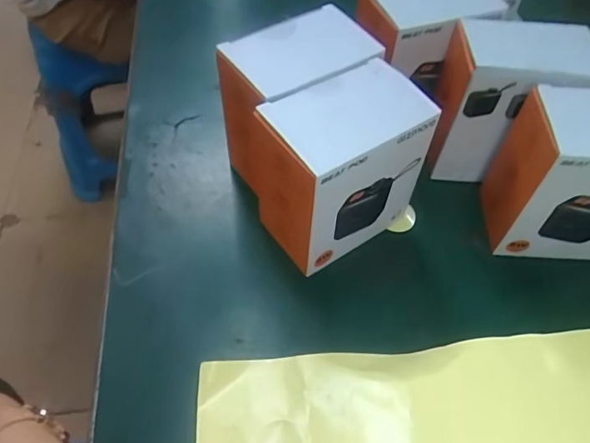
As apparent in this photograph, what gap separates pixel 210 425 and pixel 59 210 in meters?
1.195

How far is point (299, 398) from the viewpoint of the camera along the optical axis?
30.1 centimetres

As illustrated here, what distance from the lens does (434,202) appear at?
40.6 centimetres

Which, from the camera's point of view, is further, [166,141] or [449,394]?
[166,141]

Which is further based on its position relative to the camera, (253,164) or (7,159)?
(7,159)

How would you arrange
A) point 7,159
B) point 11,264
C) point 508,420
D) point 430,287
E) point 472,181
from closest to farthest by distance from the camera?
point 508,420, point 430,287, point 472,181, point 11,264, point 7,159

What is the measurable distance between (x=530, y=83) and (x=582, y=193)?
8.1cm

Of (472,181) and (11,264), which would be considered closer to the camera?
(472,181)

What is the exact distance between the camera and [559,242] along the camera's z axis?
0.354 m

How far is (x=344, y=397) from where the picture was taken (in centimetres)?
29.9

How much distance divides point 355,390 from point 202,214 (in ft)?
0.601

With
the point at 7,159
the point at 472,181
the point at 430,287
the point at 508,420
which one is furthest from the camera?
the point at 7,159

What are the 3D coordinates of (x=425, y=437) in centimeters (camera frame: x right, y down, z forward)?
(7.7, 12.7, 28.5)

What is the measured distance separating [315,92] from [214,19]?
382mm

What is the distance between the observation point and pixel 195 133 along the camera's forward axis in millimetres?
448

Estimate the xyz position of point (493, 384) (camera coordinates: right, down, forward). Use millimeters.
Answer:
(126, 103, 305)

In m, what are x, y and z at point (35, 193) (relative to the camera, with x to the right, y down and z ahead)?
(-0.709, -0.076, 1.367)

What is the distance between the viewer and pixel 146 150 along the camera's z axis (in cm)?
43.9

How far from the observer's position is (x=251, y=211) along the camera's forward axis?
393 mm

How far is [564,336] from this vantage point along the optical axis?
32.7 centimetres

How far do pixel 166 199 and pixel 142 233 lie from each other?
0.034m

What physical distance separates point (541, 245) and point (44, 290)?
1.179m

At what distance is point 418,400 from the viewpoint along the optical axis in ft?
0.965
